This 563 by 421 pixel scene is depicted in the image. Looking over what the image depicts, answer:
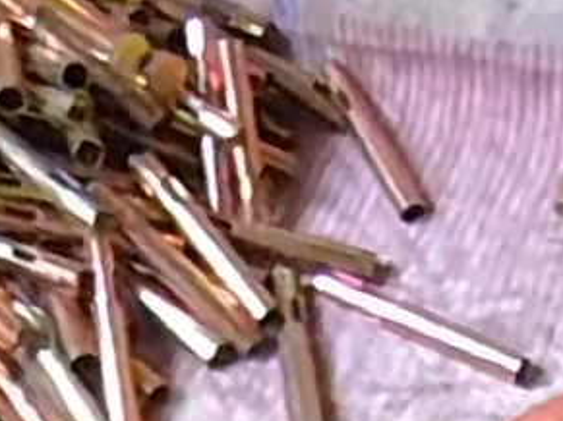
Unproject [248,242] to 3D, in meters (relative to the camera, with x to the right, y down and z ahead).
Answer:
(-0.013, 0.012, 0.526)

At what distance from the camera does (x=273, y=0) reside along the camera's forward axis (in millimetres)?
586

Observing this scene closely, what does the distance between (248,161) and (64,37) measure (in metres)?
0.089

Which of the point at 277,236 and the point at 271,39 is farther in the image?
the point at 271,39

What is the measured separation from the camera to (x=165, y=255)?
51.0 centimetres

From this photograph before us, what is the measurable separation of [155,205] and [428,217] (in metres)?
0.107

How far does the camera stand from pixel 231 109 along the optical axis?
0.550 metres

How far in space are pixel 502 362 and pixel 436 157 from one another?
0.119m

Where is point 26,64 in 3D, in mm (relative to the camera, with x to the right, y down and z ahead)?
(-100, -57, 541)

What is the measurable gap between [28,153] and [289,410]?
0.141 m

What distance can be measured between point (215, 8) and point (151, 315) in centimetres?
15.4

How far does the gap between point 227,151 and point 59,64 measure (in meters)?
0.073

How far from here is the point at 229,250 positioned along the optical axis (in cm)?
51.4

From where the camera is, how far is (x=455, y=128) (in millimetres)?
575

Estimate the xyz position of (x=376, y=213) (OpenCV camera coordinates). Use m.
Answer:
(0.038, 0.001, 0.547)

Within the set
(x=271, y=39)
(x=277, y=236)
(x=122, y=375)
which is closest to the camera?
(x=122, y=375)

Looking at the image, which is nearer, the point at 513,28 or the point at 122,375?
the point at 122,375

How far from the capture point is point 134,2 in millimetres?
578

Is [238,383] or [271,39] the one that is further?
[271,39]

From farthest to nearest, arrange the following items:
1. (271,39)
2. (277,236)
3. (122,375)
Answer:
1. (271,39)
2. (277,236)
3. (122,375)

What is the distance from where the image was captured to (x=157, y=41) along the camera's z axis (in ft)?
1.851

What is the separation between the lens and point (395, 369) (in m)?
0.489

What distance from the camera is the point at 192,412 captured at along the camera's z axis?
0.487 meters
